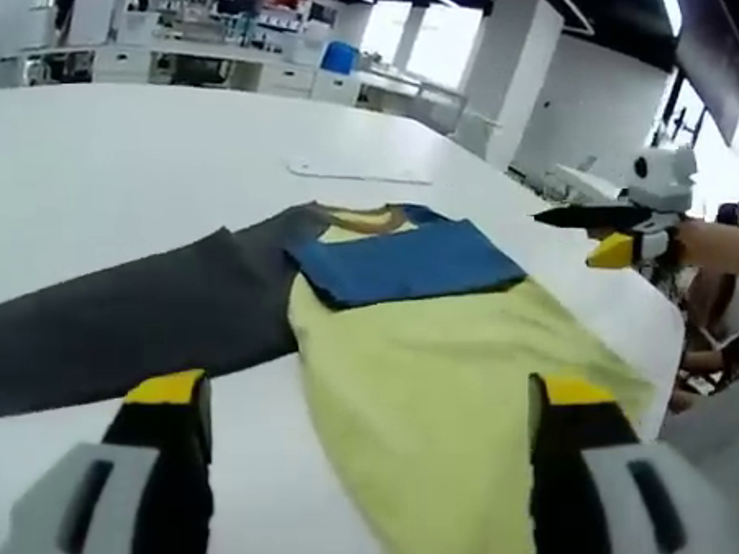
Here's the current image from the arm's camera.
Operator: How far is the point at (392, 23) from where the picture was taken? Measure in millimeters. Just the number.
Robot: 5502
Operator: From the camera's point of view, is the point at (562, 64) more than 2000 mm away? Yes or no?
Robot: Yes
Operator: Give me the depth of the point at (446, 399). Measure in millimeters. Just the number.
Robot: 248
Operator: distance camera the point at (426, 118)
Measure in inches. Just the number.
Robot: 108.2
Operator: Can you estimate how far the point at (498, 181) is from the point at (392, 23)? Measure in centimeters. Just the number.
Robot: 660.3
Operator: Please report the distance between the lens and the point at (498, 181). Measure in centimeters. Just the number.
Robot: 88.2
